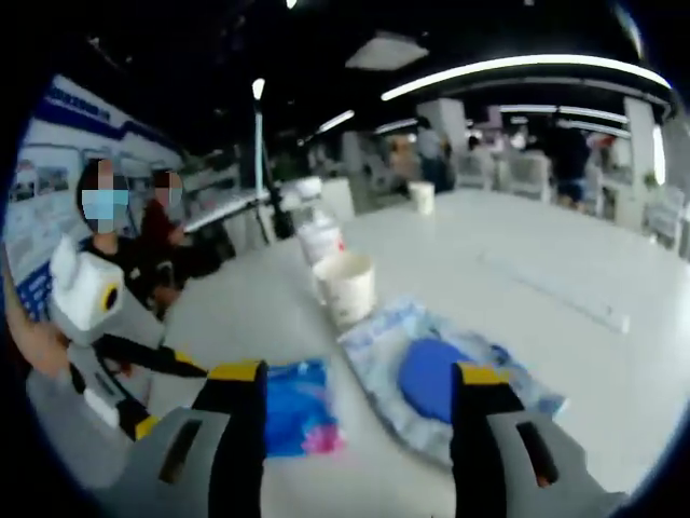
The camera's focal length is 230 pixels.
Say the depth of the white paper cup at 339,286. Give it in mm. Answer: Around 230 mm.
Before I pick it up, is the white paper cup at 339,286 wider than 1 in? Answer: Yes.
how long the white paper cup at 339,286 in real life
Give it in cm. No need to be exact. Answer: I'd put the white paper cup at 339,286 at 9 cm.
